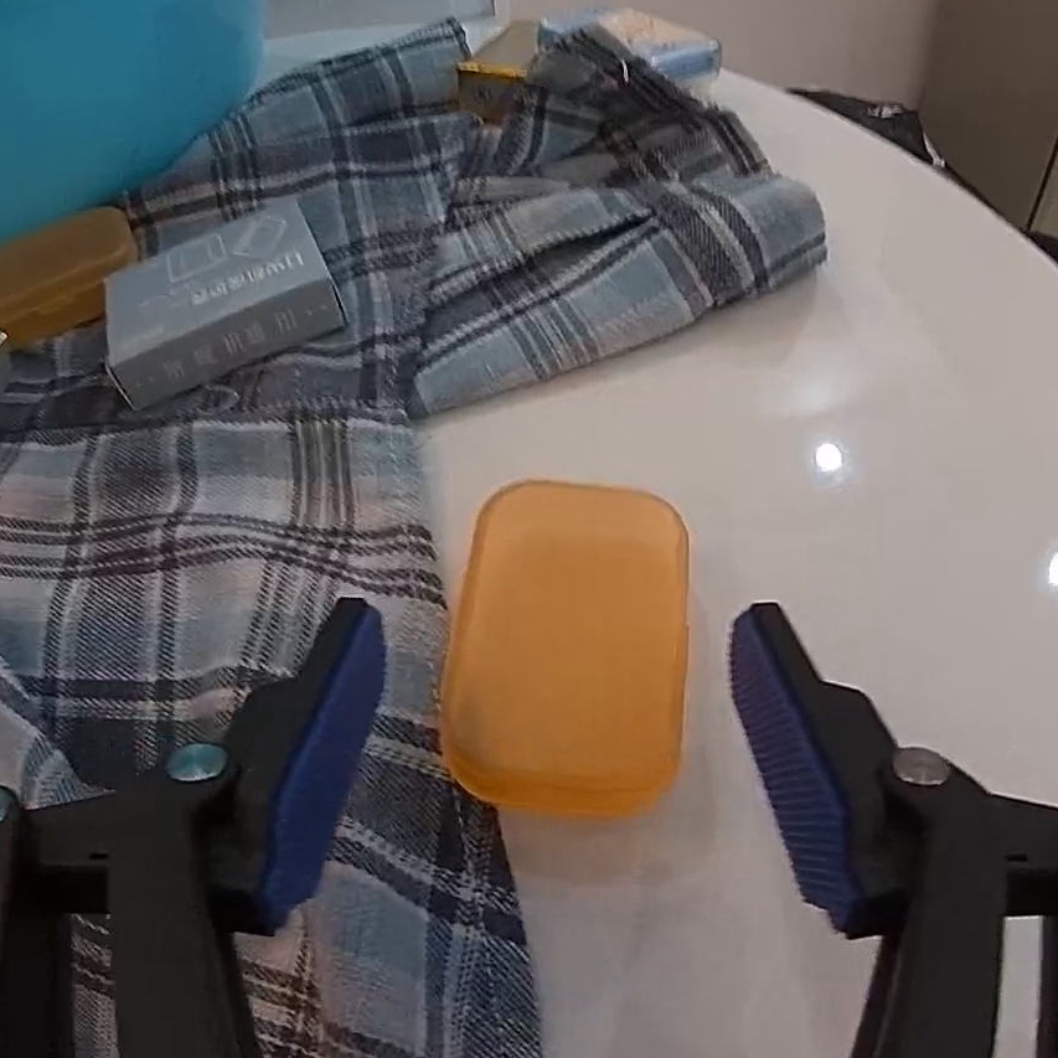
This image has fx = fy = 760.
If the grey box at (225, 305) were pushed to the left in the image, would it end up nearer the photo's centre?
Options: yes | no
no
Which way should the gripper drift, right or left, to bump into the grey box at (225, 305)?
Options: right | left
left
